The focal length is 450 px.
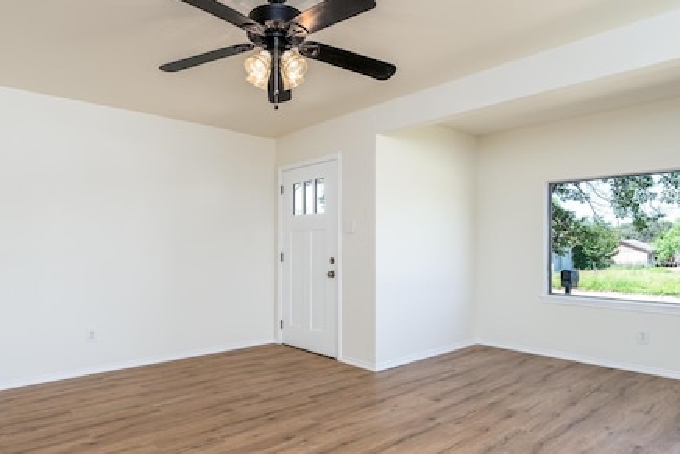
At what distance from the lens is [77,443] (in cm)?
256

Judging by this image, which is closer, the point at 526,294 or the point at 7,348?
the point at 7,348

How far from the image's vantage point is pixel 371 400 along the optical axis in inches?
139

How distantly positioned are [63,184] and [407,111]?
3.19 meters

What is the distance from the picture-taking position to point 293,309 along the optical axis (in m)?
5.23

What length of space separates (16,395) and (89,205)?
1.73m

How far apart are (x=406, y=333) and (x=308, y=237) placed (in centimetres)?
149

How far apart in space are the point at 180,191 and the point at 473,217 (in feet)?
11.5

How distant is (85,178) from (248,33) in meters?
2.63

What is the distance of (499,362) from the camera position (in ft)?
15.7

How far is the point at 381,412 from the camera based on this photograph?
3265 millimetres

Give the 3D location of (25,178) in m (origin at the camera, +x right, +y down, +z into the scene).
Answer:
(-2.74, -0.42, 3.61)

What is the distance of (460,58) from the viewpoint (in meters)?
3.33

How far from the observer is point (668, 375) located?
14.5 feet

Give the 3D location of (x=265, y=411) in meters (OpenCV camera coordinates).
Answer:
(-0.56, 1.36, 3.22)

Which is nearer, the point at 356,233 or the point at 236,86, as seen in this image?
the point at 236,86

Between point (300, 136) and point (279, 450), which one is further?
point (300, 136)

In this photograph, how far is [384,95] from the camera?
13.5 ft

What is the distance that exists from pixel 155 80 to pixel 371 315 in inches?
113

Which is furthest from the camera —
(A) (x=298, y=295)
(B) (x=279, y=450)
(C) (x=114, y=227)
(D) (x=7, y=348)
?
(A) (x=298, y=295)

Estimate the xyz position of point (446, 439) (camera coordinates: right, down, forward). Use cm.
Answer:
(66, 134, 288)

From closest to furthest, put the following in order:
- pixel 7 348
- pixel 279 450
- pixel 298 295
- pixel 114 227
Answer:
pixel 279 450
pixel 7 348
pixel 114 227
pixel 298 295

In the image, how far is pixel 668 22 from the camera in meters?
2.86
